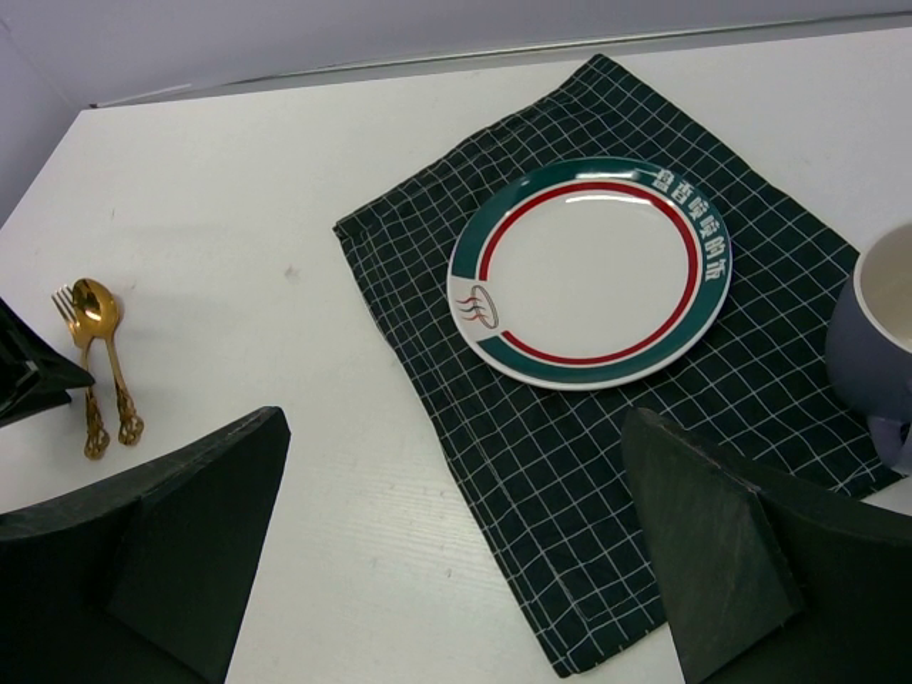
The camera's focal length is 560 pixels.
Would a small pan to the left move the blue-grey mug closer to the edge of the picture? yes
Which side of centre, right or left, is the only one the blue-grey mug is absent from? left
